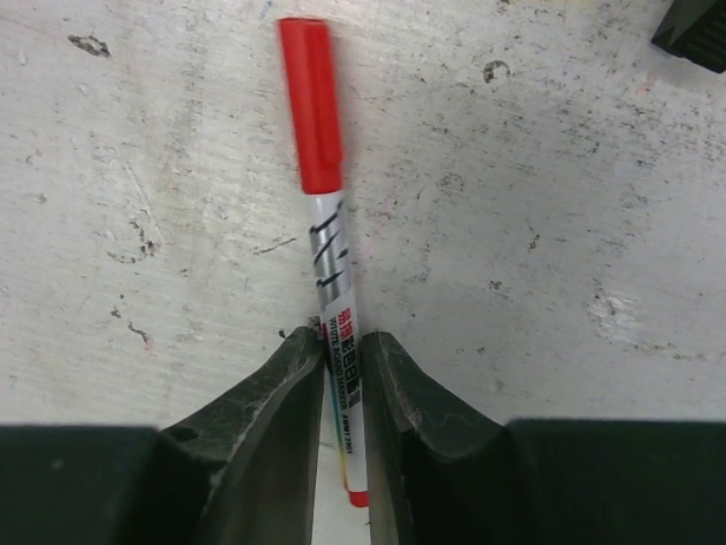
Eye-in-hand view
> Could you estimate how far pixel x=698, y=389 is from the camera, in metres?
About 0.15 m
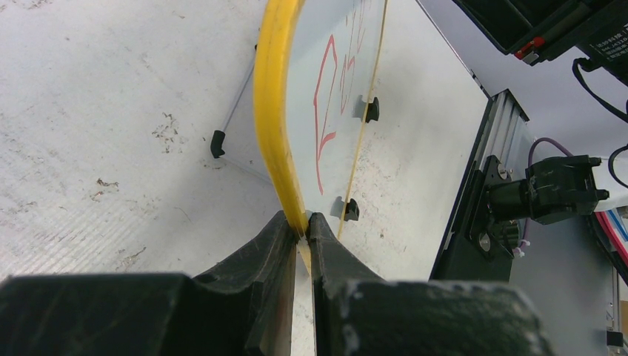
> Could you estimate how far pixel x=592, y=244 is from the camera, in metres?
About 0.78 m
